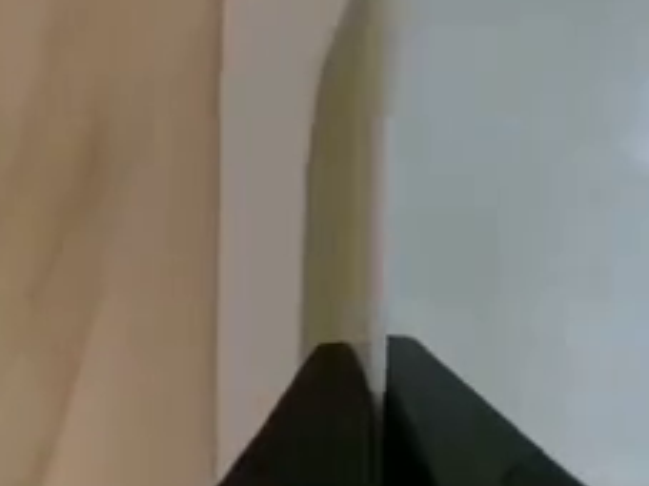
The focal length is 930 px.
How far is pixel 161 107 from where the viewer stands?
0.174 meters

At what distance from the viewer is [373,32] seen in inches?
7.00

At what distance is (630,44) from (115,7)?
0.102m

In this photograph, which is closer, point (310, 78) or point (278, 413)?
point (278, 413)

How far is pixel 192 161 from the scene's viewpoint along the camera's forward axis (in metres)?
0.179

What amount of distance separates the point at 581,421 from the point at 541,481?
0.459ft

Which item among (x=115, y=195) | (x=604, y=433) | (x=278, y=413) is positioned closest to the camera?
(x=278, y=413)

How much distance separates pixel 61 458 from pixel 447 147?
0.098m

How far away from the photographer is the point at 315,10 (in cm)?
17.6

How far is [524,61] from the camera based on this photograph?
185 mm

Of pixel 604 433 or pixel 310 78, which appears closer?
pixel 310 78

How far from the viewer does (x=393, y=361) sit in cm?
9.8

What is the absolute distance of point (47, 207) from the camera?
17.0cm

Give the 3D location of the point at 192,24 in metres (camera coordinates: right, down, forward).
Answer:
(-0.025, -0.041, 0.173)

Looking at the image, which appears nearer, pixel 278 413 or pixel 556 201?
pixel 278 413

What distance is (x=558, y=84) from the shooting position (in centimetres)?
18.8

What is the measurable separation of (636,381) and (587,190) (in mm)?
44

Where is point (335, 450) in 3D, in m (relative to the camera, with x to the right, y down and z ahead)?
(0.001, 0.017, 0.077)

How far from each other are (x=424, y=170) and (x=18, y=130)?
0.078 m

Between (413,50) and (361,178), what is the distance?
0.087 feet

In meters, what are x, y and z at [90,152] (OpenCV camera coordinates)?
(-0.044, -0.017, 0.171)

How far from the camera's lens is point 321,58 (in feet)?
0.582

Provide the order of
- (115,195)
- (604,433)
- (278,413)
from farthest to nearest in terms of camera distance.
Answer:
(604,433)
(115,195)
(278,413)
